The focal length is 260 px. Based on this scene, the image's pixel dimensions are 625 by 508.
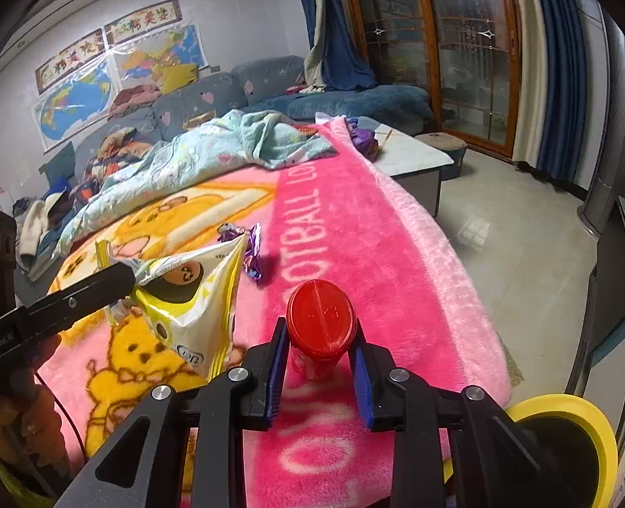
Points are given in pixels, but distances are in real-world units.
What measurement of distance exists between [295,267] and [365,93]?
1829 millimetres

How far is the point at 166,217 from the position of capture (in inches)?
16.91

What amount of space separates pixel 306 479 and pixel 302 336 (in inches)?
4.52

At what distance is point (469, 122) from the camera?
70.10 inches

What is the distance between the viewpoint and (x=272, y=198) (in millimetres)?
387

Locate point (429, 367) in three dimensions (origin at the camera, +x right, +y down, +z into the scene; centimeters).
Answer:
(8.5, 8.2, 15.8)

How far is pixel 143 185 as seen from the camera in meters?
0.493

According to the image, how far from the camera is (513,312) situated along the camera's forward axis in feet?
2.287

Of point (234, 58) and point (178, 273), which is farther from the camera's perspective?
point (234, 58)

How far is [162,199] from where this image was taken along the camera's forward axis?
19.97 inches

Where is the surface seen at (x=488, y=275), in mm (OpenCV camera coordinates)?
(698, 78, 841)

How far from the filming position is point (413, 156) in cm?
75.4

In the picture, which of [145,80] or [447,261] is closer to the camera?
[447,261]

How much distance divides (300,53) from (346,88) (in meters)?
1.246

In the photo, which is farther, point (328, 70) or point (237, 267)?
point (328, 70)

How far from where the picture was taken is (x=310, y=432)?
141 mm

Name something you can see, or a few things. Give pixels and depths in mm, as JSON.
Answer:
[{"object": "candy tube", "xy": [321, 318], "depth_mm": 100}]

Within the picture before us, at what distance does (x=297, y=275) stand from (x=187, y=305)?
152mm
